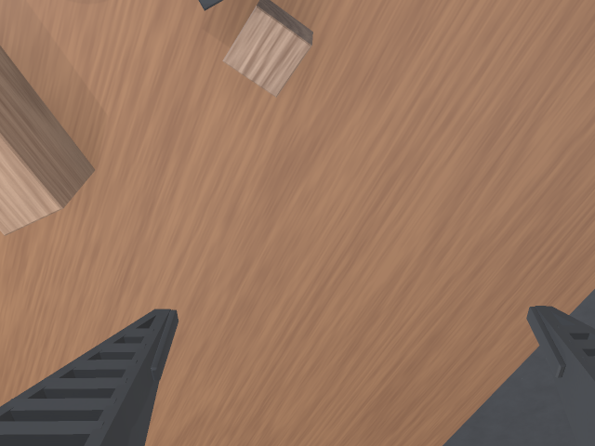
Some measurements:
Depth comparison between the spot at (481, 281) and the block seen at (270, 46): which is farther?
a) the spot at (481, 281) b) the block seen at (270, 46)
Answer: a
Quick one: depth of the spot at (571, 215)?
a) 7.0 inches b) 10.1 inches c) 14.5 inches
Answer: c
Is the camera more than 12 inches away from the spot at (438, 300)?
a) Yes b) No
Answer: a
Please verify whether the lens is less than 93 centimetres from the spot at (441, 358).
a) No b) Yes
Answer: b
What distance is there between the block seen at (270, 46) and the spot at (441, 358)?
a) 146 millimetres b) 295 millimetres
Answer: b
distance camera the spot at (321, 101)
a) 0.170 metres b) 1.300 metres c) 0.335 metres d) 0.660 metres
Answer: c
